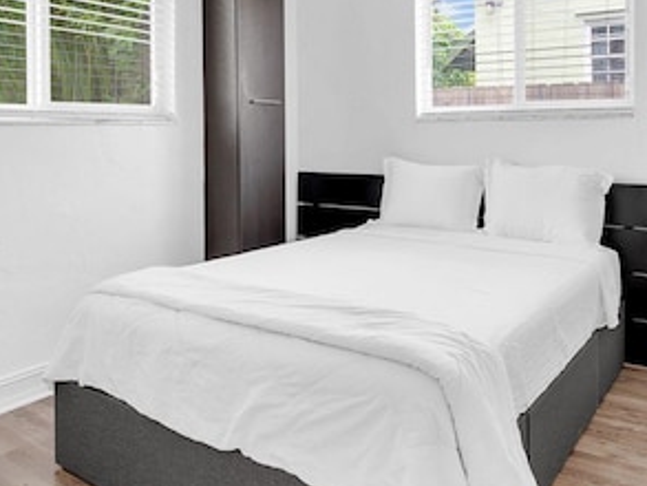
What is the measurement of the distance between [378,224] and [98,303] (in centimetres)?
170

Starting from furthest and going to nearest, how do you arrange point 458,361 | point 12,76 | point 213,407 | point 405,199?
point 405,199 → point 12,76 → point 213,407 → point 458,361

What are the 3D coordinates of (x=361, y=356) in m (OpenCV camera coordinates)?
(0.10, 0.26, 1.60)

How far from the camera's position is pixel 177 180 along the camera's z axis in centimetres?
365

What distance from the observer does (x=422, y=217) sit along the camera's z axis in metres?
3.37

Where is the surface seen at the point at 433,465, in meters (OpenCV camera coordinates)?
(0.24, 0.46, 1.43)

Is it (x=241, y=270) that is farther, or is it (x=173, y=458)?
(x=241, y=270)

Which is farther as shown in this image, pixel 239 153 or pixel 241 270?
pixel 239 153

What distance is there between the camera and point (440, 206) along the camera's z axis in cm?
333

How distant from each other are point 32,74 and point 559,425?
8.68ft

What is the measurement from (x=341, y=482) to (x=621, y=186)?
7.00 ft

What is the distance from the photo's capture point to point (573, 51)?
309 cm

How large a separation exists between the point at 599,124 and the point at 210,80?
7.05 ft

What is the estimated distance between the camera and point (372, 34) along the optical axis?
12.5 feet

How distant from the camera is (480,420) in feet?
4.90

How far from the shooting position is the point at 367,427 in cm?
152

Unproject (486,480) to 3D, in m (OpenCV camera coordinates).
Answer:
(0.37, 0.51, 1.48)

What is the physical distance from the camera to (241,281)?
7.64ft

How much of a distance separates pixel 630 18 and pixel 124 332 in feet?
8.54

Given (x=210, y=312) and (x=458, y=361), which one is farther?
(x=210, y=312)

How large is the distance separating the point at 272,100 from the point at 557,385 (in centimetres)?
242

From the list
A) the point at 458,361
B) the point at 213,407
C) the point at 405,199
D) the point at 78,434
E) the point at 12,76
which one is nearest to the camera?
the point at 458,361

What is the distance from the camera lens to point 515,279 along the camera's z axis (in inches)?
91.8
